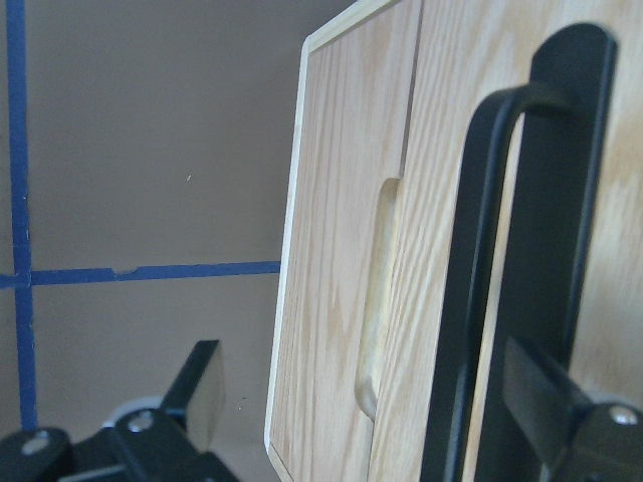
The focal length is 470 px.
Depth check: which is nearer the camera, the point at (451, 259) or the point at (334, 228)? The point at (451, 259).
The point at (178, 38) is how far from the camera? The camera is 32.7 cm from the point at (178, 38).
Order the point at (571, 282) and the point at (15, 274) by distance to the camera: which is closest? The point at (571, 282) is closer to the camera.
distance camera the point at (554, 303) 13.9 cm.
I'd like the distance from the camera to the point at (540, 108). Roughly 13.9 cm.
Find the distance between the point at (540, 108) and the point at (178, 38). It comes to 27.2 cm.
